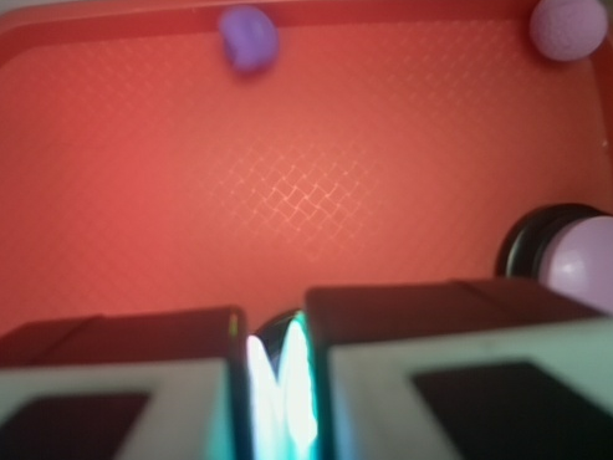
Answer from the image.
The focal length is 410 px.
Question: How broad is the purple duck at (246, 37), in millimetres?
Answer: 30 mm

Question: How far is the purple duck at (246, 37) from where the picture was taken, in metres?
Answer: 0.219 m

